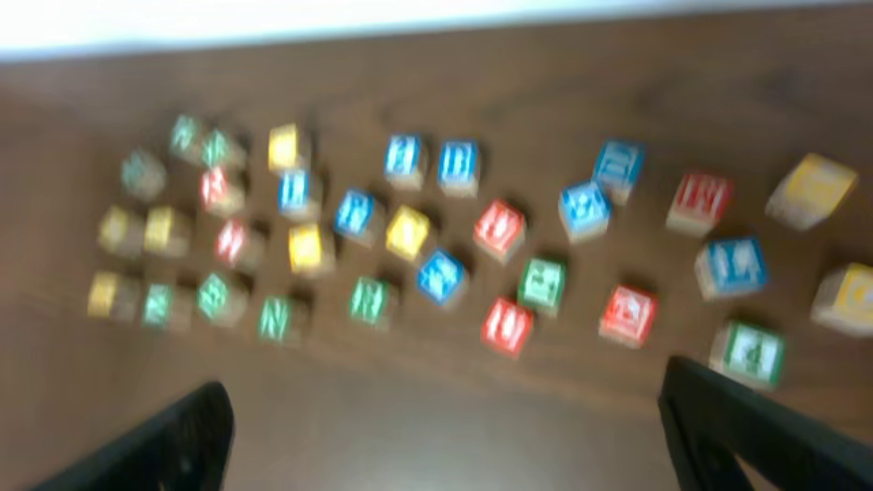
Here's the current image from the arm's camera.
[INFO] the green-lettered cube near (540, 287) lateral position vs fingertips: Right 0.080 m.
[INFO] lateral correction for the yellowish cube near (411, 224): Left 0.019 m.
